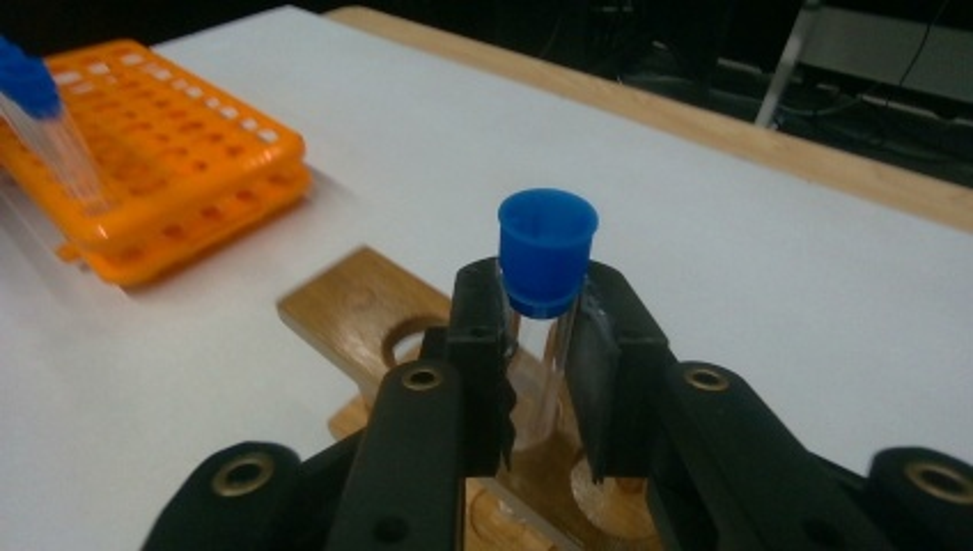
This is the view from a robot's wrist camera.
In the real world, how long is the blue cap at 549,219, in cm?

1.9 centimetres

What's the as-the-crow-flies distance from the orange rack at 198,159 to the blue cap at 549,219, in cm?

27.1 centimetres

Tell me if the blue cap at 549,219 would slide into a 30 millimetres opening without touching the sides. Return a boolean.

true

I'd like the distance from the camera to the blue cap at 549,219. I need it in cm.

6.9 centimetres

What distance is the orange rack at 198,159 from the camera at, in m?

0.274 metres

